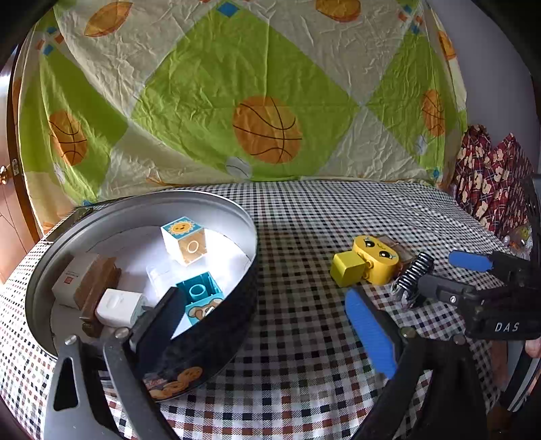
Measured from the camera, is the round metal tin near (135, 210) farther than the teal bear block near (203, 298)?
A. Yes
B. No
A. Yes
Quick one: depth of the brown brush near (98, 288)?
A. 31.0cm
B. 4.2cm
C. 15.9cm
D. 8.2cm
C. 15.9cm
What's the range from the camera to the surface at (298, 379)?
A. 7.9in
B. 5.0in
B. 5.0in
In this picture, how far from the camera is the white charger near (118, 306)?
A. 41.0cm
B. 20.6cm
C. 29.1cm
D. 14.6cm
D. 14.6cm
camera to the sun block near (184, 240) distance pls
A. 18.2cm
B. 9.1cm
A. 18.2cm
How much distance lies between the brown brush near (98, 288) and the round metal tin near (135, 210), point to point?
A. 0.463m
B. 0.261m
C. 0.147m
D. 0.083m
C. 0.147m
